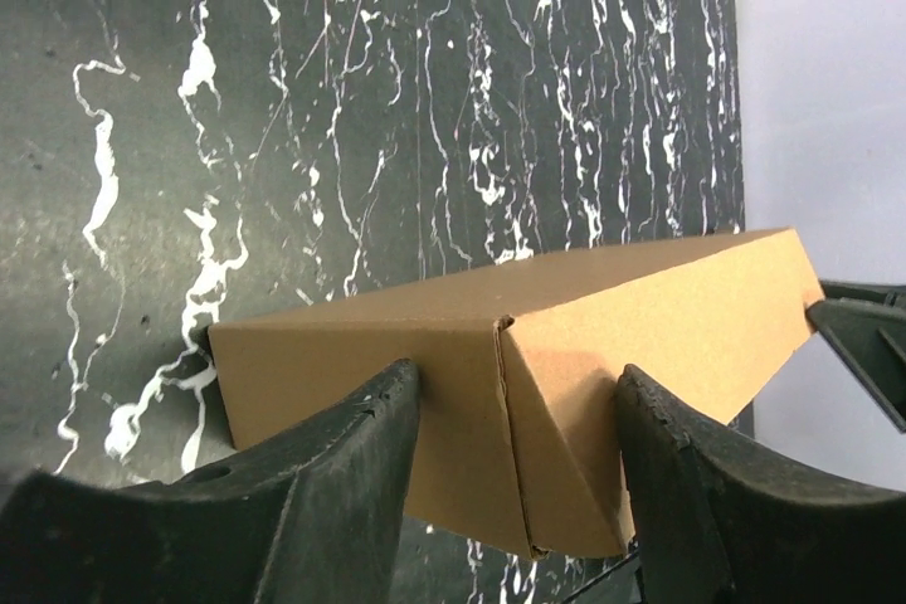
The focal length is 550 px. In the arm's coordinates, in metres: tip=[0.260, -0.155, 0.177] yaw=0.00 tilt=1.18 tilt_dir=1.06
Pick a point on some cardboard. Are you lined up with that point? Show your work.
Cardboard: at (520, 332)
Where the gripper would land if lowered vertically: (515, 371)
Offset right in the picture ≈ -0.018 m
Offset up in the picture ≈ 0.010 m
Picture right, in the arm's axes = (cos(yaw), sin(yaw)) = (cos(0.00), sin(0.00)) = (1.000, 0.000)
Picture up, in the arm's axes = (-sin(yaw), cos(yaw)) = (0.000, 1.000)
Move = offset right * picture right + offset up * picture up = -0.018 * (1.000, 0.000) + 0.010 * (0.000, 1.000) = (-0.018, 0.010) m
Goal = tip + move = (0.260, -0.155) + (-0.018, 0.010) = (0.242, -0.145) m
Length of the move = sqrt((-0.018)^2 + 0.010^2) = 0.021 m
Lined up (within 0.02 m)? 0.021 >= 0.02, so no
